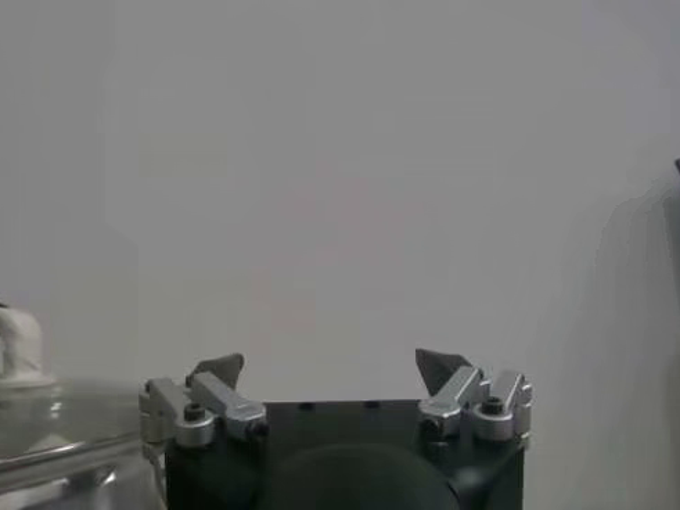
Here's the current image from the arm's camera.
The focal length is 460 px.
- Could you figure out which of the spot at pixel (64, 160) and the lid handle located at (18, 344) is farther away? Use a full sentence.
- Measured from the camera, the farther of the spot at pixel (64, 160) and the lid handle located at (18, 344) is the spot at pixel (64, 160).
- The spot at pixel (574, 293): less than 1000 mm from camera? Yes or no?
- Yes.
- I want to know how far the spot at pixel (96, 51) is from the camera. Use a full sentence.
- Relative to the camera, the spot at pixel (96, 51) sits at a depth of 681 mm.
